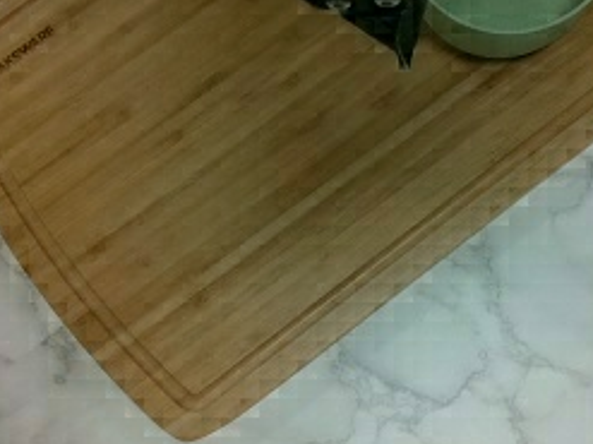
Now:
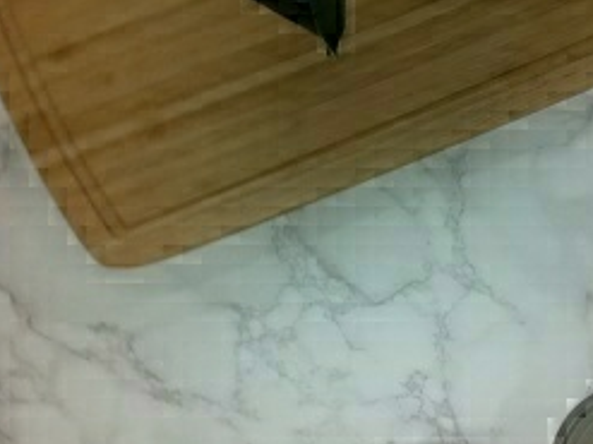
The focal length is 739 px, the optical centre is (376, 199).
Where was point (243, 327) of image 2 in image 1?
out of view
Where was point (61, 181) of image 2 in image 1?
[124, 370]
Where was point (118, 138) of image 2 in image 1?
[167, 314]
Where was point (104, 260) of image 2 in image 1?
[182, 435]
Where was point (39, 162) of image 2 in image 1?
[99, 356]
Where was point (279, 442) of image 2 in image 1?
out of view
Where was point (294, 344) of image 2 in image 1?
out of view
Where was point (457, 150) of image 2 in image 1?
[479, 237]
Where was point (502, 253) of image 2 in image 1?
[550, 322]
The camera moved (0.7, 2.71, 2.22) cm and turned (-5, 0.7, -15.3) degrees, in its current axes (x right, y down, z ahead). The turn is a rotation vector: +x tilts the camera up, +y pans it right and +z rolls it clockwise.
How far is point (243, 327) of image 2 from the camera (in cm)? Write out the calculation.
In image 1: out of view, so can't triangulate
Depth by eye ≈ 40.8 cm
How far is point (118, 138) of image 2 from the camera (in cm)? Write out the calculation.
In image 1: (167, 314)
Lens distortion: small
With the camera's turn undone = (167, 314) rotated by (5, -0.7, 15.3) degrees = (144, 190)
Shift in y = 190 - 138 = 52 px
Pixels from centre = 190 - 199 = -9 px
Depth = (focal length × move down - pixels from centre × move ahead) / shift = (739 × 2.71 - (-9) × 2.22) / 52 = (2002.69 - (-19.98)) / 52 = 2022.67 / 52 = 38.9 cm
